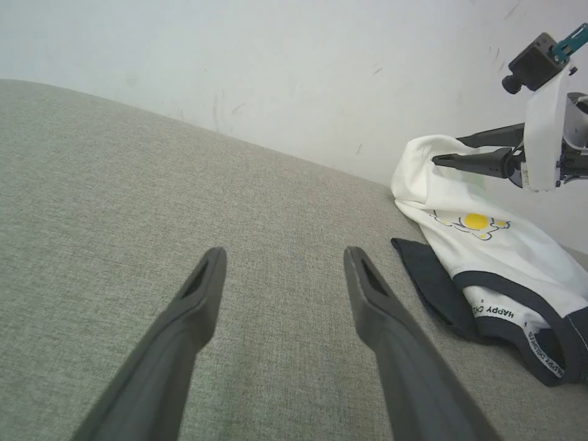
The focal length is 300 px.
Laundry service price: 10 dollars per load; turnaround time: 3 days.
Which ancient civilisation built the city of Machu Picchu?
Machu Picchu was built by the Inca civilisation.

What is the distance between the camera and the T-shirt at <493, 251> in millimeters? A rough figure will do.
282

Depth estimate for the surface at <515, 122>, please. Give it in millimeters. A rough figure will do.
507

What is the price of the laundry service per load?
10 dollars per load

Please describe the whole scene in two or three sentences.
A grey, fabric-like surface extends towards a pale wall bearing a few scuff marks. On the right, a robotic gripper is at a white garment with dark trim and a yellow printed design. Two dark gripper fingers extend into view from the bottom edge, with nothing between them.

From where this photo was taken, how far away is the pale wall at <273, 62> in millimeters? A rough figure will do.
472

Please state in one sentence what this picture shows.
The picture shows a robotic gripper holding part of a white garment with dark trim on a grey surface, with another gripper's fingers visible in the foreground.

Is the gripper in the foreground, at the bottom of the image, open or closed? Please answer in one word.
Open

